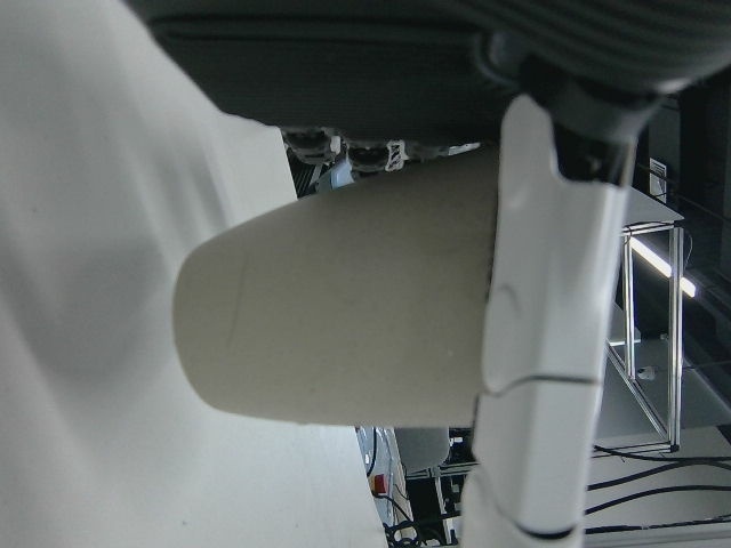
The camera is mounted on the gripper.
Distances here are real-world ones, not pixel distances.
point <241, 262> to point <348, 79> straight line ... 6.6 centimeters
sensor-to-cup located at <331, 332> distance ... 11.7 centimeters
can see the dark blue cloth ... no
